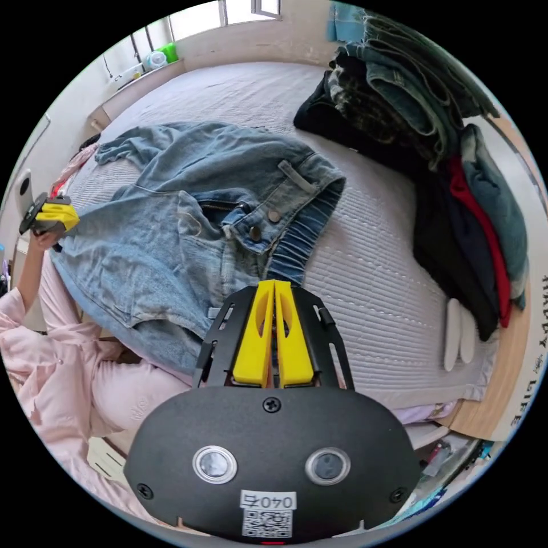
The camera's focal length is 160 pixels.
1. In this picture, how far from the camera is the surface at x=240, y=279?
~20.6 centimetres
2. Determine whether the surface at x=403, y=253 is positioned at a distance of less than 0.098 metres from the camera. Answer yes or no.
no
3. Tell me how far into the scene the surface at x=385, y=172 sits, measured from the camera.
~27.9 centimetres
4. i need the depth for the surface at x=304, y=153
~19.1 centimetres
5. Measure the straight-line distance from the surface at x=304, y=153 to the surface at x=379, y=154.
~24.9 centimetres
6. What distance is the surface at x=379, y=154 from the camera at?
~26.2 centimetres
